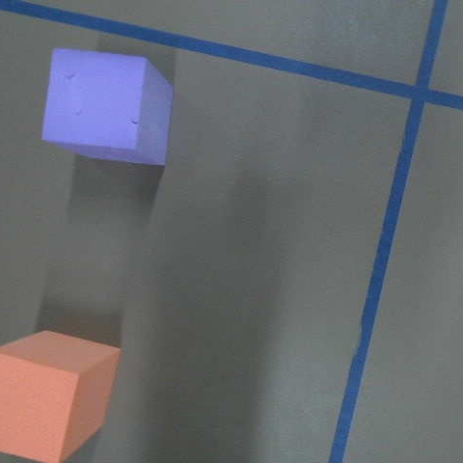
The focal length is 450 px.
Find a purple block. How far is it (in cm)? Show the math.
Position in the image: (108, 105)
Endpoints: (47, 99), (169, 113)
Apparent size = √((169 - 47)² + (113 - 99)²) = 123 px
Actual size ≈ 8.1 cm
Depth = focal length · actual size / apparent size = 450 · 8.1 / 123 = 29.6 cm
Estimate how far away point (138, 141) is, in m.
0.284
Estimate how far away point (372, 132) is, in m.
0.338
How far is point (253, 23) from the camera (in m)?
0.341
